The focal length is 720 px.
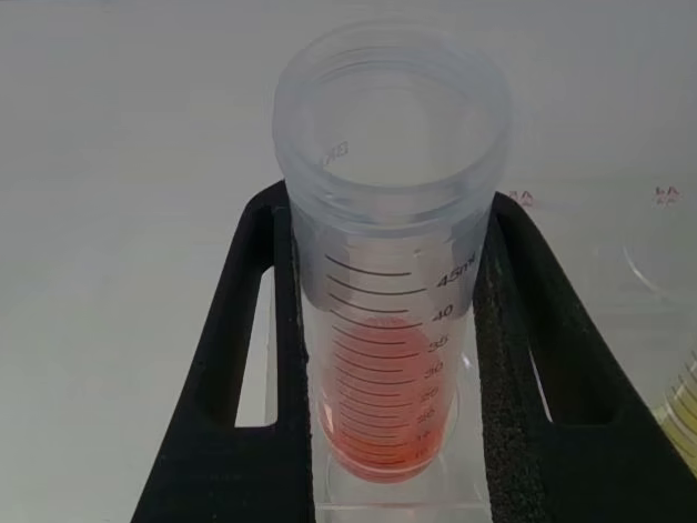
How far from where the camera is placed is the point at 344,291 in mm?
113

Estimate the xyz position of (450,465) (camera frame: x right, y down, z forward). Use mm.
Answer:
(31, 62, 221)

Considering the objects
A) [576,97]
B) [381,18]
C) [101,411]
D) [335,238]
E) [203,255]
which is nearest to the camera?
[335,238]

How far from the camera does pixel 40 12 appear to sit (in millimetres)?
341

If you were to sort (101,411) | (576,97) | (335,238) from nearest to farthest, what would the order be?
(335,238) < (101,411) < (576,97)

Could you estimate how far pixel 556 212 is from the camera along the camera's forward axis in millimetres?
271

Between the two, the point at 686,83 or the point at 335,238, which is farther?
the point at 686,83

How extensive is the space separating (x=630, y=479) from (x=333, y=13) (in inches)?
11.59

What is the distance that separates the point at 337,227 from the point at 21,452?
17.9 centimetres

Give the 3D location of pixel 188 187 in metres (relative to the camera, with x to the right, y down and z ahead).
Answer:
(-0.064, -0.030, 0.285)

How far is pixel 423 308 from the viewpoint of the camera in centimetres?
11.4

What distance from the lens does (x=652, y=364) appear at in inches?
9.38

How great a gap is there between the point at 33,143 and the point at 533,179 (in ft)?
0.68

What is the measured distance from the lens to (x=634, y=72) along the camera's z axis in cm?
30.7

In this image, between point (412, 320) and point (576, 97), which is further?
point (576, 97)

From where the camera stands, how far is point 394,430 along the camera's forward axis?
0.14 m

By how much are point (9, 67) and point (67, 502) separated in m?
0.20

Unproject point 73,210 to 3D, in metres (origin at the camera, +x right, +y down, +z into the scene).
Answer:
(-0.109, -0.020, 0.280)

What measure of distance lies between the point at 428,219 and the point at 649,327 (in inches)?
6.80

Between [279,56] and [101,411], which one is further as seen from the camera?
[279,56]

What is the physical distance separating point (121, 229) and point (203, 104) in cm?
6.9

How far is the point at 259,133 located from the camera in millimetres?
298

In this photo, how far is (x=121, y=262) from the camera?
0.27m
